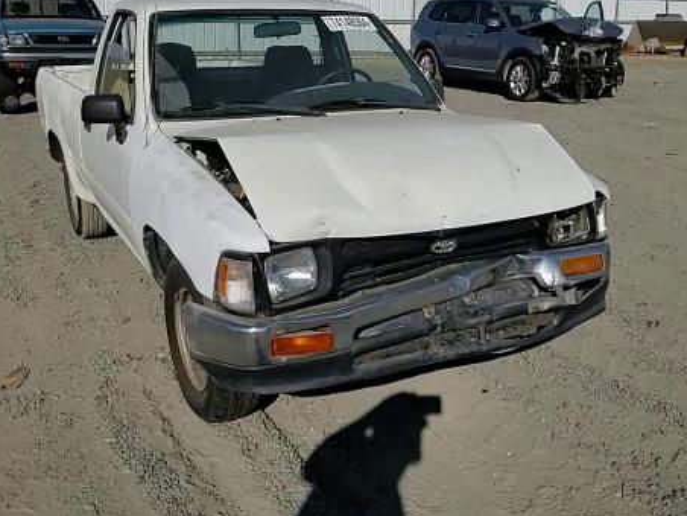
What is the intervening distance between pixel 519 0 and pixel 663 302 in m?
11.1

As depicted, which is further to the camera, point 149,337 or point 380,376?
point 149,337

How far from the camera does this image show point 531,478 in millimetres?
2990

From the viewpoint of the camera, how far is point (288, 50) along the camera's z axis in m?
4.44

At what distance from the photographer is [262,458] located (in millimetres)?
3185

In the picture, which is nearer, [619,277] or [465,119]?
[465,119]

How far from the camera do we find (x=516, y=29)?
13.8m

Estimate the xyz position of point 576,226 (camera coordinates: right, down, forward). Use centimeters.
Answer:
(107, -15, 339)

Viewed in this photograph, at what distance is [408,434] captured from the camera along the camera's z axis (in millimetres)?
3316

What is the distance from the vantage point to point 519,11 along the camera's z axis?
14.2 meters

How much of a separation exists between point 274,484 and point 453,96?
40.2 ft

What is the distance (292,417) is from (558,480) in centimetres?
121

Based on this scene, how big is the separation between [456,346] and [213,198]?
1.13m

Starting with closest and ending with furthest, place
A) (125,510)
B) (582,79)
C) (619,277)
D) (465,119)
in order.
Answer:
(125,510)
(465,119)
(619,277)
(582,79)

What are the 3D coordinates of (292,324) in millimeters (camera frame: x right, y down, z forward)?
(-181, 239, 2750)

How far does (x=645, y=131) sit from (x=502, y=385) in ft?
27.2

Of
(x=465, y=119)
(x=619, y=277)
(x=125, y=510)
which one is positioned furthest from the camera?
(x=619, y=277)

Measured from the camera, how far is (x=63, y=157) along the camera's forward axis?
6040mm

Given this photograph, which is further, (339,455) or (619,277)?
(619,277)

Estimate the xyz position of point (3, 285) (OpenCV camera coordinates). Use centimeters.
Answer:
(-220, 17, 511)

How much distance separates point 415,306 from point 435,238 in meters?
0.31

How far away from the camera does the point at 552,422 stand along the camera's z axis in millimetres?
3377

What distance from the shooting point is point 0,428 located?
136 inches
